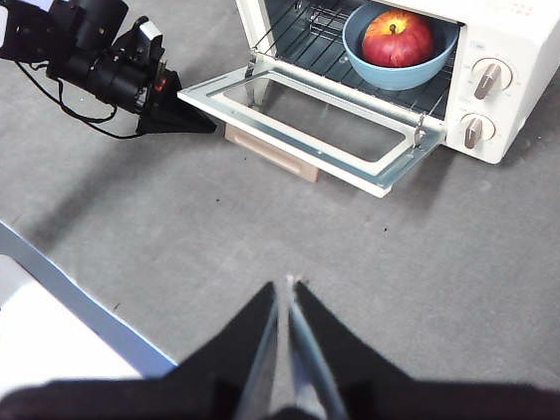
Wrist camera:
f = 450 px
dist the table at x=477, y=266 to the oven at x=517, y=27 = 242 mm
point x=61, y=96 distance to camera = 694 mm
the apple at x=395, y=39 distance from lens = 463 mm
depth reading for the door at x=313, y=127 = 622 mm
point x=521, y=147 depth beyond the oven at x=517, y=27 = 176 mm
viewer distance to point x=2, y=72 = 805 mm
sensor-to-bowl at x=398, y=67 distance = 468 mm
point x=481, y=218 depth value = 511 mm
